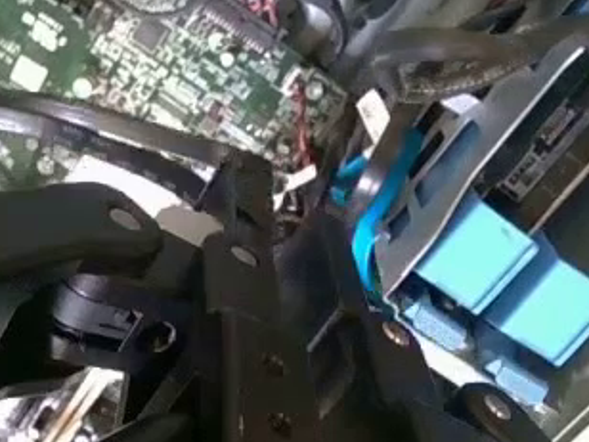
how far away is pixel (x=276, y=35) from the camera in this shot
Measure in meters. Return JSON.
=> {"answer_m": 0.321}
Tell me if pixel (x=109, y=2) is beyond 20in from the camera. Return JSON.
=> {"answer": false}
